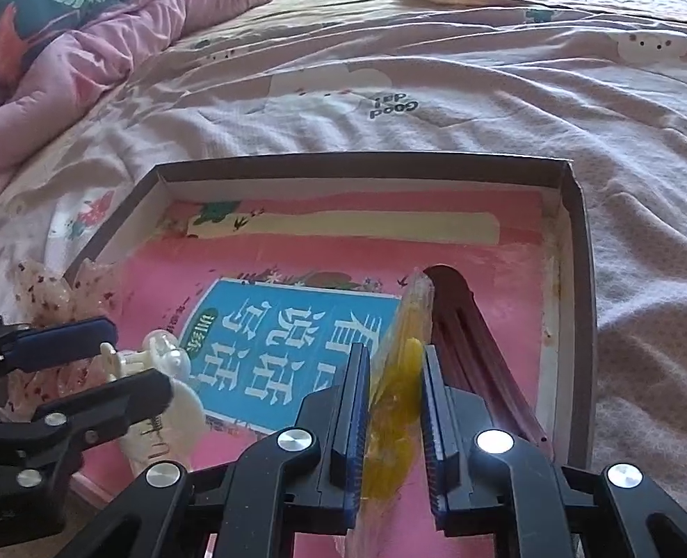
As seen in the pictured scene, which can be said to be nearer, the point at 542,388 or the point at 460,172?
the point at 542,388

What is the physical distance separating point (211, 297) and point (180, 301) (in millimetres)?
23

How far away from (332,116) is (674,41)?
39.4cm

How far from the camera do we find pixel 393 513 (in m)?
0.147

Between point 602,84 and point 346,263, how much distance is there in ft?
0.890

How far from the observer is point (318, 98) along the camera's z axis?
1.305 ft

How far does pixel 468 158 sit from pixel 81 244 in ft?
1.062

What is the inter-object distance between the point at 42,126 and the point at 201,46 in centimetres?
34.9

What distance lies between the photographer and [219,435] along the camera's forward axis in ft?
0.614

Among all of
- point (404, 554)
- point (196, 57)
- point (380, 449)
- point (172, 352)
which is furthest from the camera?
point (196, 57)

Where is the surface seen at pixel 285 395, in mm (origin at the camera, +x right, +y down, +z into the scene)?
(-27, 54, 192)

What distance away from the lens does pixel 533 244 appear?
21.5 centimetres

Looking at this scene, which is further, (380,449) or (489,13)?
(489,13)

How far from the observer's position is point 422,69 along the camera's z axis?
1.214ft

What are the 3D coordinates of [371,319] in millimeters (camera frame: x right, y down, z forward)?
(14, 20, 208)

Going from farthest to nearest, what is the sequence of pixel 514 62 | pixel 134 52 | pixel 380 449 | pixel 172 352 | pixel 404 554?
pixel 134 52 → pixel 514 62 → pixel 172 352 → pixel 404 554 → pixel 380 449

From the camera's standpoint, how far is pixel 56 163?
0.517 m

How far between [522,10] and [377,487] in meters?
0.557

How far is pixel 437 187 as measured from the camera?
9.54 inches

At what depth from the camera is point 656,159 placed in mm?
228

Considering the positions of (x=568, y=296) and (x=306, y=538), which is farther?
(x=568, y=296)

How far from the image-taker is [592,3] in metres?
0.484

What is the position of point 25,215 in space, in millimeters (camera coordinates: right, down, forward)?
(-420, -74, 441)
